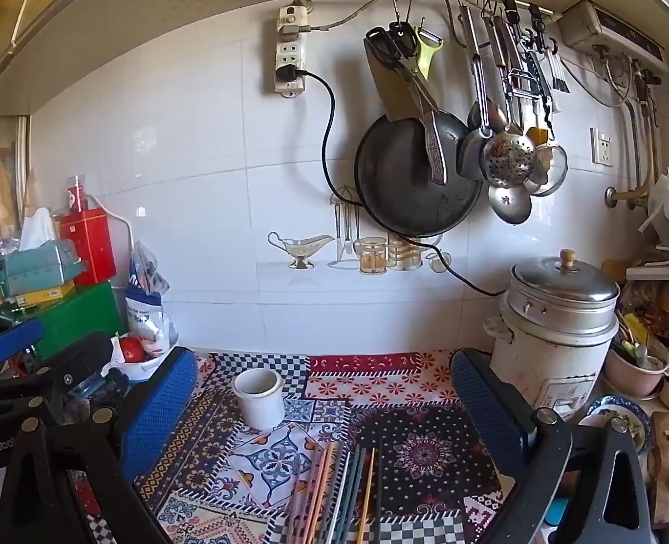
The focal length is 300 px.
- the point at (547, 404) distance from lens: 15 inches
- the point at (244, 412) depth (from camera): 19 inches
- the point at (241, 462) distance from lens: 17 inches
- range to the point at (134, 405): 3 inches
- measured depth of the point at (340, 37): 18 inches
- the point at (398, 144) z-depth: 18 inches
- camera range to the point at (546, 127): 16 inches
